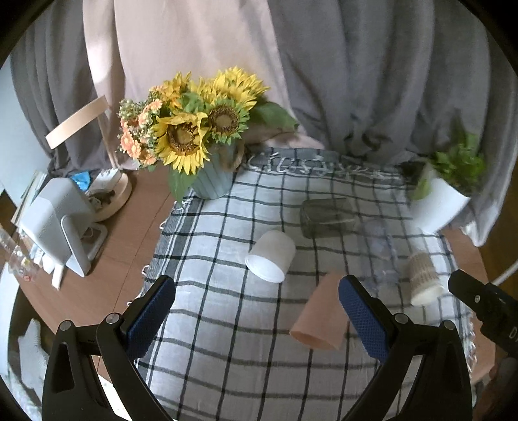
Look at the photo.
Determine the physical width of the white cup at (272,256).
6.4 centimeters
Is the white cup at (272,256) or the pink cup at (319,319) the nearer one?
the pink cup
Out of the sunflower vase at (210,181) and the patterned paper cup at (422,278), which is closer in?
the patterned paper cup
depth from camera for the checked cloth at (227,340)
26.1 centimeters
